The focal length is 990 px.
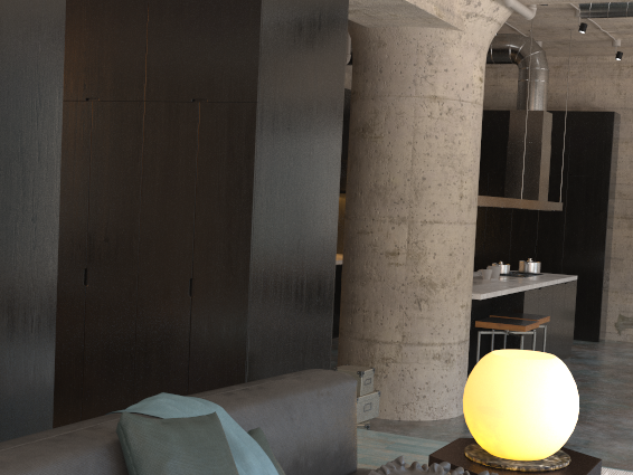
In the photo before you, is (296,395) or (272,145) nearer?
(296,395)

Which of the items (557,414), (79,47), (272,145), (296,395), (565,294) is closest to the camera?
(296,395)

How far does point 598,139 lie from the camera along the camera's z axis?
12.7 metres

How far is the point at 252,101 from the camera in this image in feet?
17.4

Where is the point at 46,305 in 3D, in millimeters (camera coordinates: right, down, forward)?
(-1041, 266, 3926)

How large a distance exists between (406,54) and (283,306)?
2.77 meters

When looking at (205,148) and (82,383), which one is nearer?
(205,148)

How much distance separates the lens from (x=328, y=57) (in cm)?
594

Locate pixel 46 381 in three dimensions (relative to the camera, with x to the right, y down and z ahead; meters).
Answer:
(-1.05, 0.56, 3.95)

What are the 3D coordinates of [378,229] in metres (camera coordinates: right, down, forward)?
(0.48, -0.06, 7.68)

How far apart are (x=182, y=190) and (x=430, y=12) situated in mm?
2470

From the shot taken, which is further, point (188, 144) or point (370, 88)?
point (370, 88)

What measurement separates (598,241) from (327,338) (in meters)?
7.54

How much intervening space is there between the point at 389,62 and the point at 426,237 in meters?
1.37

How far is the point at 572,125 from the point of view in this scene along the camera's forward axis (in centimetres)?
1289

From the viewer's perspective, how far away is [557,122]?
12980 millimetres

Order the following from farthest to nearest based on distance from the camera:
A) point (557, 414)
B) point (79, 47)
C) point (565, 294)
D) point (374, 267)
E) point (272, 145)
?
point (565, 294) > point (374, 267) > point (79, 47) > point (272, 145) > point (557, 414)

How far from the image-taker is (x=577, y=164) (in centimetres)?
1286

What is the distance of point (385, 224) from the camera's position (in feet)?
25.1

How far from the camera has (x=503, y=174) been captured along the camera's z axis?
13335 mm

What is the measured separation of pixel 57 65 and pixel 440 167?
4.17 meters

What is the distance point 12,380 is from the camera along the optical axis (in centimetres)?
379

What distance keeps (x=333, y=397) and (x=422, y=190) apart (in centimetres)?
472
